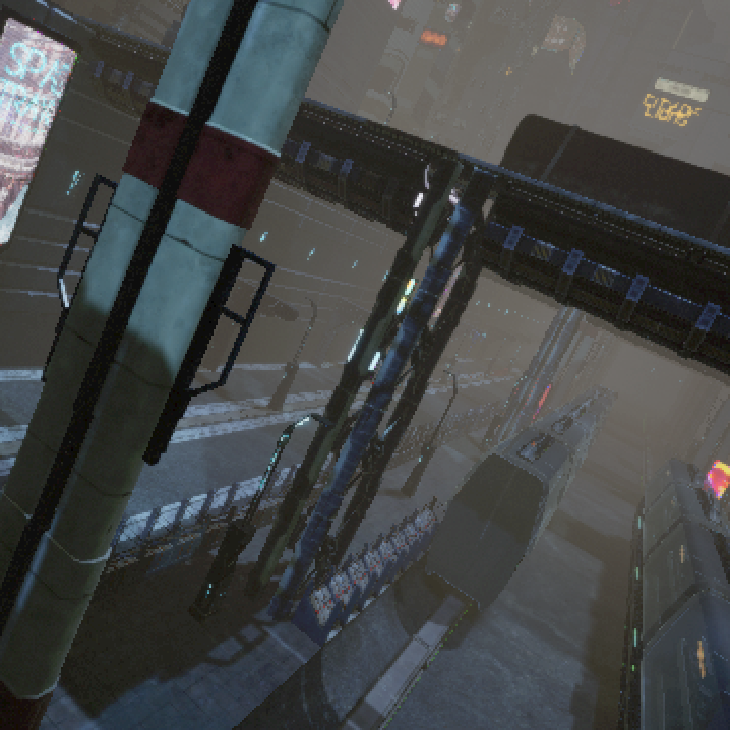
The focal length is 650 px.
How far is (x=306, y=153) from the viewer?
52.8 ft

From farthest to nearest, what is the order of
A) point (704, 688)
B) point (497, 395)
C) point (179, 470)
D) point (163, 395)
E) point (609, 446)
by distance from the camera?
point (609, 446) → point (497, 395) → point (179, 470) → point (704, 688) → point (163, 395)

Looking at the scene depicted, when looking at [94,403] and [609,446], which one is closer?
[94,403]

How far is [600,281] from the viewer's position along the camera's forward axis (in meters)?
13.7

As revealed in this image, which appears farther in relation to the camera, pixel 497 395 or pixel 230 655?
pixel 497 395

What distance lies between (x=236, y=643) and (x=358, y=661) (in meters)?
4.33

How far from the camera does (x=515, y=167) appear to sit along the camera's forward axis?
19.8m

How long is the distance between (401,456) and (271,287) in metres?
11.5

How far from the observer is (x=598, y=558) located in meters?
37.0

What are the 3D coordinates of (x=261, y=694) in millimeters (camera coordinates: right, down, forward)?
(-2272, 6887, 14350)

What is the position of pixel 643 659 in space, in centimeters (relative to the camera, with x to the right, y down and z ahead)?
(762, 805, 1960)

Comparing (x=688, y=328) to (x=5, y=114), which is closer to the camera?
(x=688, y=328)

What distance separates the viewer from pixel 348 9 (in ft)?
155

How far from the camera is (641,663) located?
20066 millimetres

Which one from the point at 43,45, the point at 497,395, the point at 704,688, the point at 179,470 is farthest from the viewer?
the point at 497,395

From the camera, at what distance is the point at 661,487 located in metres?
38.2

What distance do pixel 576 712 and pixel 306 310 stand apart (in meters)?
25.2

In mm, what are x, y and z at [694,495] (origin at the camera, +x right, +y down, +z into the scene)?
(15984, 6152, 34097)

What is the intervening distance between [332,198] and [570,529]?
96.2ft

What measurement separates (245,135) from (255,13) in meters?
1.66

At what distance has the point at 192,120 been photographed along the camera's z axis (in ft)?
27.8

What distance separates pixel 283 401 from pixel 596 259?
2024 centimetres

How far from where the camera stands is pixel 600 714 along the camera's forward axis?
2238 cm
